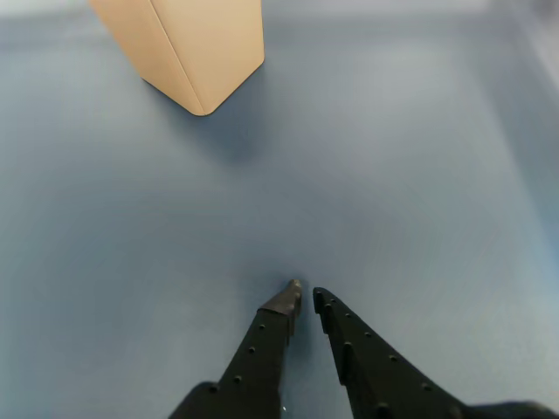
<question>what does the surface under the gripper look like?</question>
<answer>it's a smooth, plain blue-grey surface with a soft sheen.</answer>
<question>What's the depth to point 509,299? Measure in cm. Return JSON.</question>
<answer>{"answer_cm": 12.1}</answer>
<question>is the spot at pixel 210,52 closer than 10 cm to the camera
Return JSON.</question>
<answer>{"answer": false}</answer>
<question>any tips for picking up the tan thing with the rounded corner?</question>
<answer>move over to it first, then grip it gently by its edges</answer>
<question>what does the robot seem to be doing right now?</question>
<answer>hovering with nothing gripped</answer>
